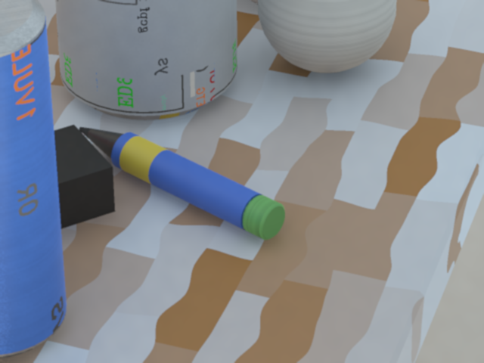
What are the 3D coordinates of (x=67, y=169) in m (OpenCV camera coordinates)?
(-0.069, -0.005, 0.797)

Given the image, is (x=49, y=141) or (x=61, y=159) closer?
(x=49, y=141)

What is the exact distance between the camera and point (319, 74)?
0.90 meters

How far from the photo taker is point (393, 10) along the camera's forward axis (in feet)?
2.88

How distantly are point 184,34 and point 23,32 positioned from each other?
0.18 m

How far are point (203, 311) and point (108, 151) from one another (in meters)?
0.10

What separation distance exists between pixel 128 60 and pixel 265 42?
97mm

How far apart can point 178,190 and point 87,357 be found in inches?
3.95

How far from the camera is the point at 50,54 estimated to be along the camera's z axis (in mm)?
913

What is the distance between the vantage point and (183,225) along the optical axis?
80.2 centimetres

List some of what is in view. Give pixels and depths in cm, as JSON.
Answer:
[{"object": "marker", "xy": [190, 181], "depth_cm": 80.4}]

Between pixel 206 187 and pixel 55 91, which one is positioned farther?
pixel 55 91

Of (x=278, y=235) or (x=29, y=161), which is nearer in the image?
(x=29, y=161)

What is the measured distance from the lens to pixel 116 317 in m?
0.75

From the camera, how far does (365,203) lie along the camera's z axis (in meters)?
0.81

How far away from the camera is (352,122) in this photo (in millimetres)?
864

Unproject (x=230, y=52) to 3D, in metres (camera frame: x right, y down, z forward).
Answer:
(-0.005, -0.056, 0.869)

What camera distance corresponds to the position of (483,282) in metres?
1.88
